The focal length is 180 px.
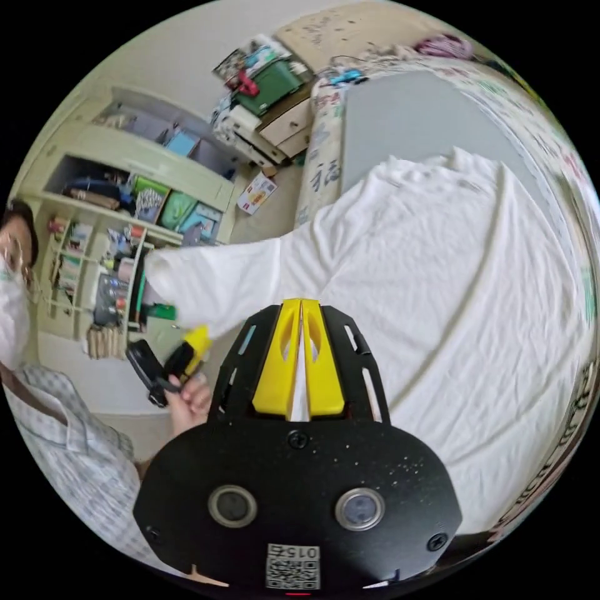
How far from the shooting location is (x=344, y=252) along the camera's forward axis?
293mm

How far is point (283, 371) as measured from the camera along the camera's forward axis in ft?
0.24

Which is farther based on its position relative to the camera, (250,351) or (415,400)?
(415,400)

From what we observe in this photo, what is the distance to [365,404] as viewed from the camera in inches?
2.30

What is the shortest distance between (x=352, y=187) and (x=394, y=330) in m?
0.29

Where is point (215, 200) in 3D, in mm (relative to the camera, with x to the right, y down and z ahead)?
(-787, -956, 1347)

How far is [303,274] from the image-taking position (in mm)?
351

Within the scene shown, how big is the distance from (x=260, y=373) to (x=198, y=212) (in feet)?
5.79

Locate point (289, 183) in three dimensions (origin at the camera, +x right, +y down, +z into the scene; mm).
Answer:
(-90, -904, 1132)

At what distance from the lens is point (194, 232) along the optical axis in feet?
3.02

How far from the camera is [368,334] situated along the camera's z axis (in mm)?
247

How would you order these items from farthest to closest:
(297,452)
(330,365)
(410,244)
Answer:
(410,244) → (330,365) → (297,452)

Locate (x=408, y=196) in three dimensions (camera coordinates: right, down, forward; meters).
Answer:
(0.174, -0.177, 0.225)

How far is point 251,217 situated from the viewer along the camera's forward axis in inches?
53.18

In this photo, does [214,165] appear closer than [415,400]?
No

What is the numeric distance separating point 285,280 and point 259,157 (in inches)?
52.00

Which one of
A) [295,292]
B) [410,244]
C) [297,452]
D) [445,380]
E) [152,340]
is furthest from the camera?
[152,340]

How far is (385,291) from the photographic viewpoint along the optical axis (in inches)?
9.47

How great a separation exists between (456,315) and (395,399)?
0.446ft

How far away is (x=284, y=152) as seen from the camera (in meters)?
1.00

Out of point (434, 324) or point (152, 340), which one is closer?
point (434, 324)

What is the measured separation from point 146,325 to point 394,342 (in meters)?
1.66

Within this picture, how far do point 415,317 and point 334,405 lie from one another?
205 millimetres
